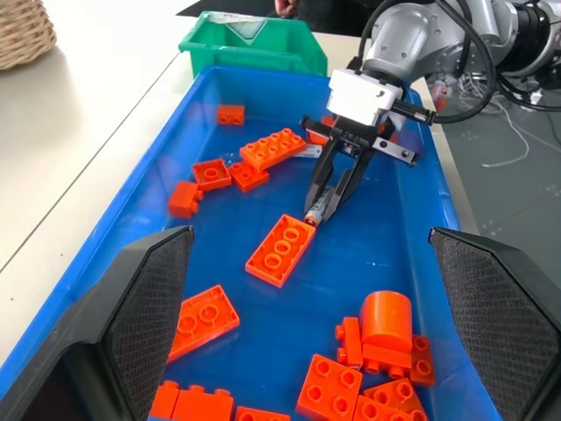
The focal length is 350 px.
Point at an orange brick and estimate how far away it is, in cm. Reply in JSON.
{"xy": [275, 258], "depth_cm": 25.1}
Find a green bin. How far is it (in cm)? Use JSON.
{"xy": [223, 39], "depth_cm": 46.7}
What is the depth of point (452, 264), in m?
0.09
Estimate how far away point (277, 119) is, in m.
0.40
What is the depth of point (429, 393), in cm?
20.4
